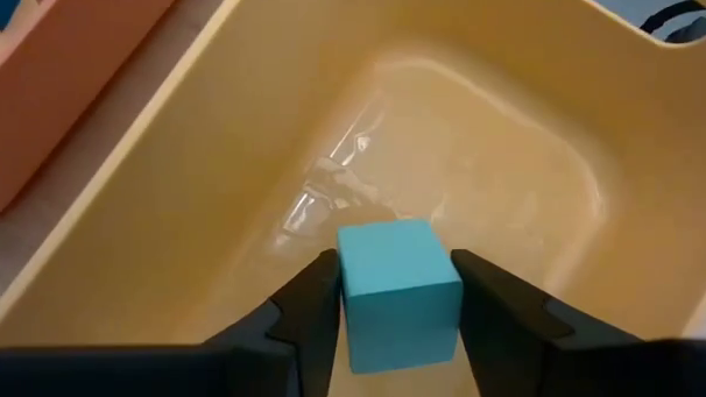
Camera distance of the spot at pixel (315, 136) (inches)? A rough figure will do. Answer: Around 6 inches.
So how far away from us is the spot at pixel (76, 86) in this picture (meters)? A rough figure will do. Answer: 0.14 meters, roughly.
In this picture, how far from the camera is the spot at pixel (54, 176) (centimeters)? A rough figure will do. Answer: Depth: 15 centimeters.
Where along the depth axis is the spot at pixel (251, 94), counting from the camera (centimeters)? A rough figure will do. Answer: The spot at pixel (251, 94) sits about 10 centimeters away.
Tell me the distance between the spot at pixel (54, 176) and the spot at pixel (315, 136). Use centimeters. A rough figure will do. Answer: They're about 11 centimeters apart.
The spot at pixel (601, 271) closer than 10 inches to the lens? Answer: Yep.
